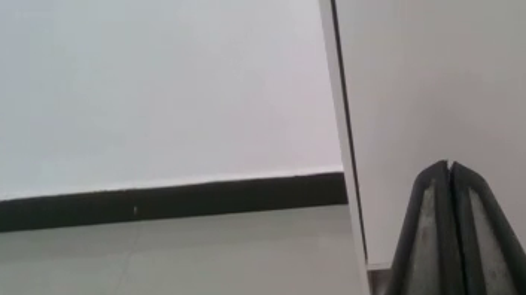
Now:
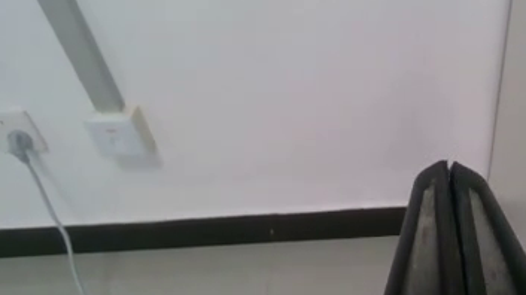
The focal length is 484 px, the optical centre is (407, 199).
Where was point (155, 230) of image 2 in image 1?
[2, 208]
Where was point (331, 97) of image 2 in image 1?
[154, 54]
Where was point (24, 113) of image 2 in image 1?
out of view
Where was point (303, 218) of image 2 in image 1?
[158, 192]
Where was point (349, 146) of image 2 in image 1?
[188, 110]
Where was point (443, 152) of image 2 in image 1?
[292, 114]
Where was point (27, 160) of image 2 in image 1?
out of view
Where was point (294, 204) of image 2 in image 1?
[146, 177]
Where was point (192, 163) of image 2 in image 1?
[23, 132]
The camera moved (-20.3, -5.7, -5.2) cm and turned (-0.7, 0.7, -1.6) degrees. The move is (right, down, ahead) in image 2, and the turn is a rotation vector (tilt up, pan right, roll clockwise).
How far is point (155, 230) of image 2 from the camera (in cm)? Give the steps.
In image 1: (2, 208)
Lens distortion: too large to triangulate
Estimated depth ≈ 71.5 cm
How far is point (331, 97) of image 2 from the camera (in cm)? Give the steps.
In image 1: (154, 54)
Lens distortion: small
Corrected for the turn = (154, 54) rotated by (0.7, -0.7, 1.6) degrees = (150, 39)
Disparity in x = 150 - 331 = -181 px
Pixels from centre = 150 - 407 = -257 px
Depth = (focal length · move right - pixels from centre · move ahead) / disparity = (484 · (-20.3) - (-257) · (-5.2)) / (-181) = (-9825.2 - 1336.4) / (-181) = -11161.6 / (-181) = 61.7 cm
